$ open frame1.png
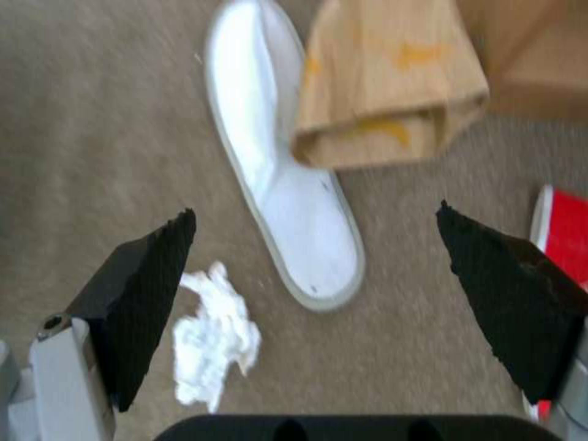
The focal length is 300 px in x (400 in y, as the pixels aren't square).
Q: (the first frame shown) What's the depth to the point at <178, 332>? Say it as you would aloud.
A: Twenty-nine centimetres
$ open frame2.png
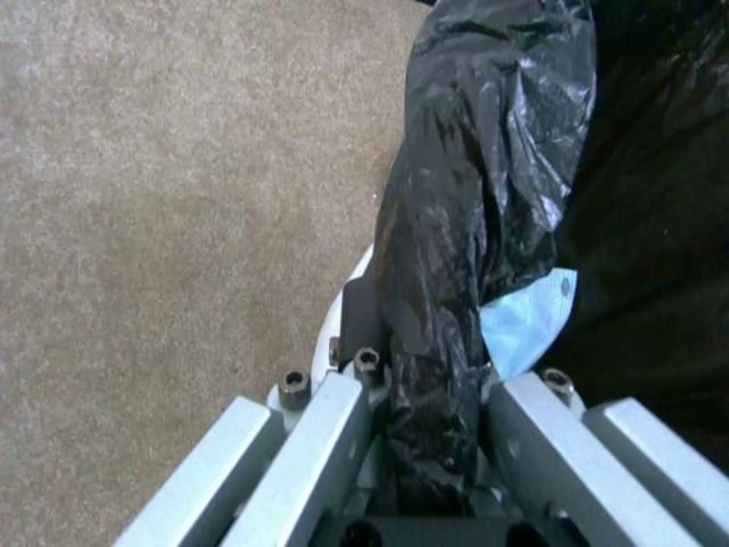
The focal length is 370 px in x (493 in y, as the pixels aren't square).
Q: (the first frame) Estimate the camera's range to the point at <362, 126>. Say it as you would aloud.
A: Thirty centimetres
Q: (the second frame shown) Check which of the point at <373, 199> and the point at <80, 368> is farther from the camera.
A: The point at <373, 199>
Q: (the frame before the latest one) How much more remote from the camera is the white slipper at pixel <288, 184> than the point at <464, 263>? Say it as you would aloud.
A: Twenty centimetres
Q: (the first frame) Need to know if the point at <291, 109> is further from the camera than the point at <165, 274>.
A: Yep
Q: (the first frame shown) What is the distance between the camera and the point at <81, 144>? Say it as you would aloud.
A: Thirty-three centimetres
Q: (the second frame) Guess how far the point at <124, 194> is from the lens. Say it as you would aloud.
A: Thirty-eight centimetres
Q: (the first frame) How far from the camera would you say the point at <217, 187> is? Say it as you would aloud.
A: Thirty-two centimetres
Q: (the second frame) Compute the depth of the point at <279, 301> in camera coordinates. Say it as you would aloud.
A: Forty-three centimetres
